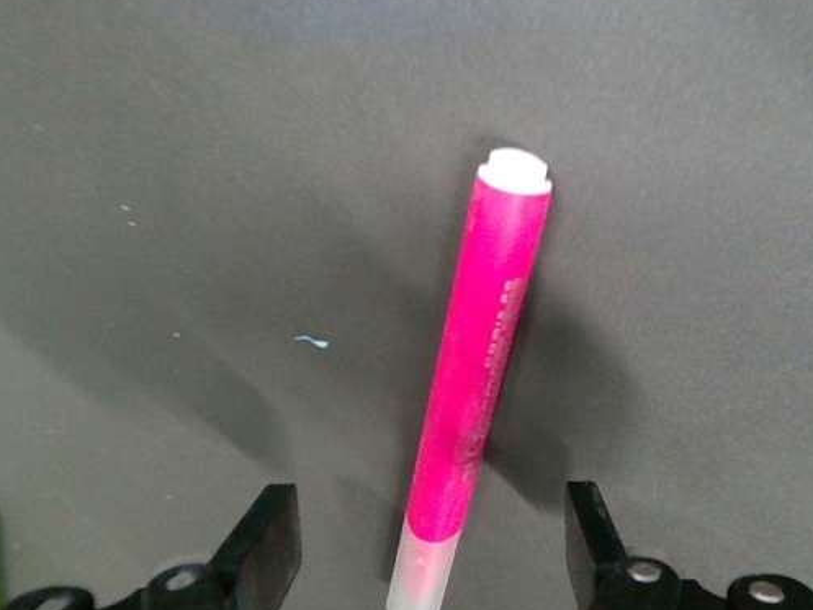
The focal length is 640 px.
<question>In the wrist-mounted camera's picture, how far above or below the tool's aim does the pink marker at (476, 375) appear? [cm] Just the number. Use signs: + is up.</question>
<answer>4.7</answer>
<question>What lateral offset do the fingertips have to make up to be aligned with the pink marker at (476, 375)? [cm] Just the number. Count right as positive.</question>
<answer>1.1</answer>
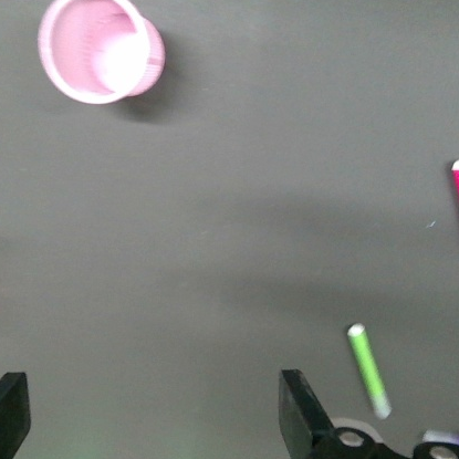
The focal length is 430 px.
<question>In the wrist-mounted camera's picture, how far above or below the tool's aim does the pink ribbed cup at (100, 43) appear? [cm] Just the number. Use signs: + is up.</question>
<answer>23.5</answer>
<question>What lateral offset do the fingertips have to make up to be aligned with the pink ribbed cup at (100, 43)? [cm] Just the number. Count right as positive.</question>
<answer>-7.4</answer>
